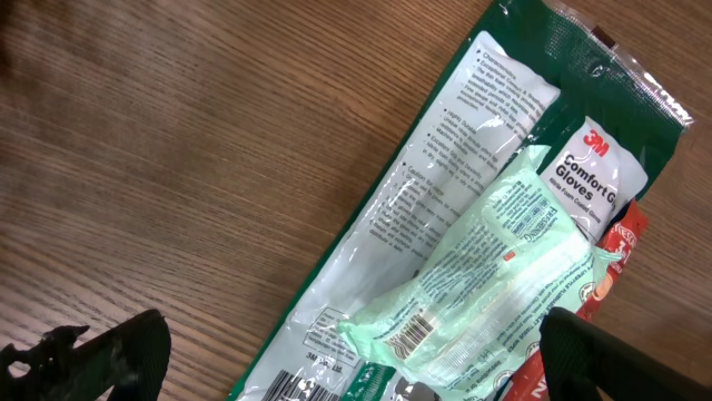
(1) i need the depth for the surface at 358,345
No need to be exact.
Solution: about 0.17 meters
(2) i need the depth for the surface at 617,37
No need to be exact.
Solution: about 0.20 meters
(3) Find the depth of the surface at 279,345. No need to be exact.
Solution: about 0.17 meters
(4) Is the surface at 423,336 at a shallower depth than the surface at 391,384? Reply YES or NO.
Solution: YES
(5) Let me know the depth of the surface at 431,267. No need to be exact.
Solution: about 0.16 meters
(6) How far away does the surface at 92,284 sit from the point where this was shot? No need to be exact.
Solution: about 0.18 meters
